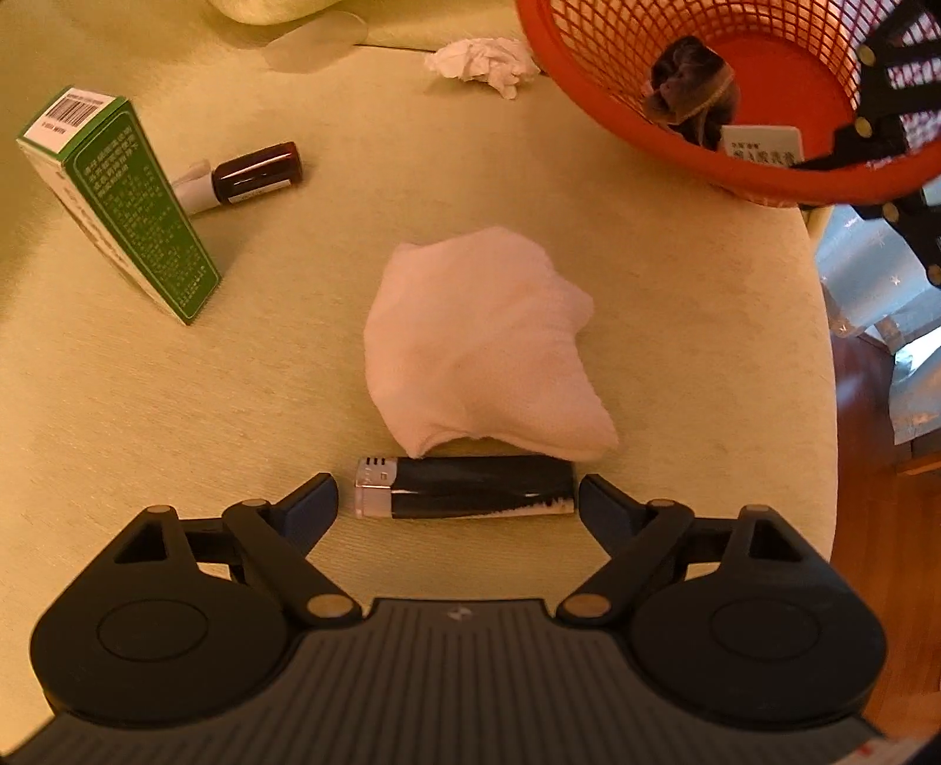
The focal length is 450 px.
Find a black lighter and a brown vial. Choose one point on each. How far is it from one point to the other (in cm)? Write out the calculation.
Black lighter: at (464, 486), depth ≈ 14.0 cm
Brown vial: at (253, 174), depth ≈ 19.0 cm
Gap in the image plane ≈ 17.7 cm
Depth gap = 19.0 - 14.0 = 5.0 cm
Total distance = √(gap in the image plane² + depth gap²) = √(17.7² + 5.0²) = 18.4 cm
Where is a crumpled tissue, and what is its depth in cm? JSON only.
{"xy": [483, 61], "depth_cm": 23.4}
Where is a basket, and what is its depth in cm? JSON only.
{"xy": [676, 153], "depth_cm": 13.4}
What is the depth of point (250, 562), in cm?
7.2
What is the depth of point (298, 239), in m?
0.192
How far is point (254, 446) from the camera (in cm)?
15.6
